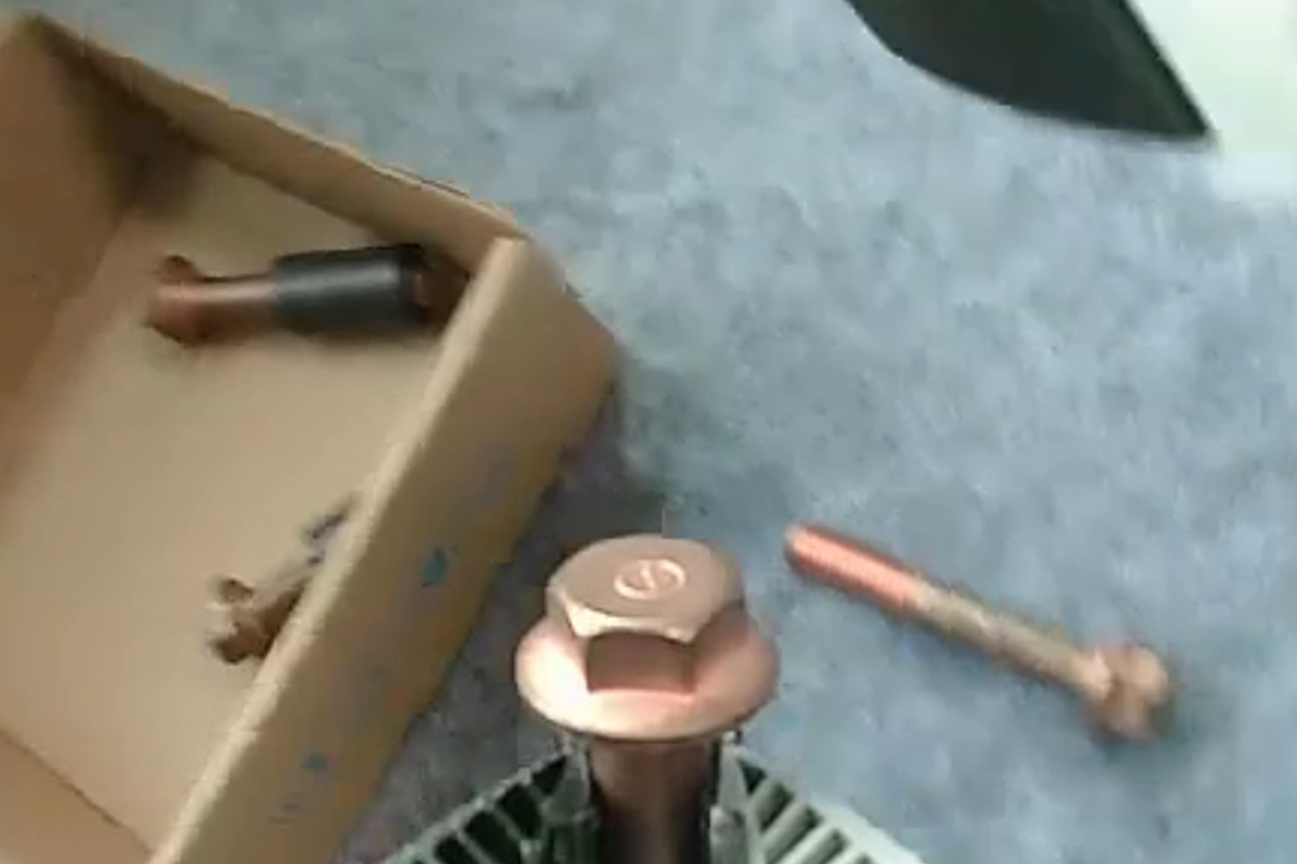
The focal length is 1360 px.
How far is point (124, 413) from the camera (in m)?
0.330
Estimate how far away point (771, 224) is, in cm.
29.0
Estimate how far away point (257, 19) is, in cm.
34.7
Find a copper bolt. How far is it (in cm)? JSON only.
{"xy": [1120, 678], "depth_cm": 23.8}
